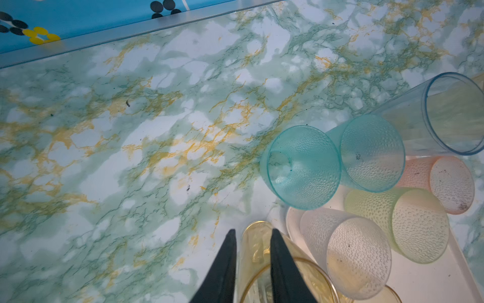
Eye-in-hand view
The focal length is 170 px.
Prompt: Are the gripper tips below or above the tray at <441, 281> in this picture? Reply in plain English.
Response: The gripper tips appear above the tray at <441, 281> in the picture.

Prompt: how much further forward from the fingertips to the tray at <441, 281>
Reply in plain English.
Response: The tray lies ahead of the gripper tips, along the gripper axis, by 0.093 m.

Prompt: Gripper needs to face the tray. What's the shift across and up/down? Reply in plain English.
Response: The sideways and vertical offset from the gripper's axis to the tray is 0.325 m right and 0.246 m down.

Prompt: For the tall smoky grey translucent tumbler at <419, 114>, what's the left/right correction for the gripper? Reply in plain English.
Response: The side-to-side move that centers the gripper on the tall smoky grey translucent tumbler at <419, 114> is 0.173 m right.

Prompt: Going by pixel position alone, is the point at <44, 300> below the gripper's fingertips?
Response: Yes.

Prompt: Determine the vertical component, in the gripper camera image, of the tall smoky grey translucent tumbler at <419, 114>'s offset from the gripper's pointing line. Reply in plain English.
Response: To bring the jaws onto the tall smoky grey translucent tumbler at <419, 114> vertically in the wrist view, the gripper should travel 0.032 m up.

